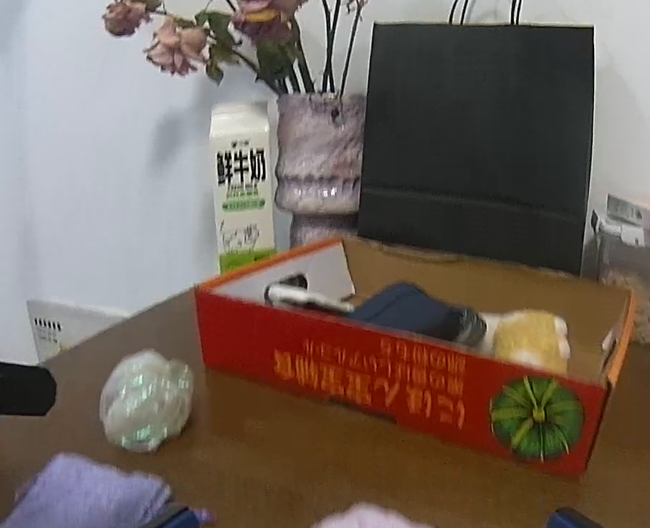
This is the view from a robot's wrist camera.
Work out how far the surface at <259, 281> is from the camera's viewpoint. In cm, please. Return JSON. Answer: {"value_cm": 49.9}
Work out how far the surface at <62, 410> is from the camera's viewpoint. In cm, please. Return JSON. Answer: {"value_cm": 38.4}
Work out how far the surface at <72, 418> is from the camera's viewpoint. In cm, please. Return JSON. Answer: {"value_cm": 37.2}
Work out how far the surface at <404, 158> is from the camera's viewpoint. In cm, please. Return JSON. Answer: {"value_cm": 58.7}
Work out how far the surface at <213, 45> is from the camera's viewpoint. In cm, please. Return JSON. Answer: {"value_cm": 60.2}
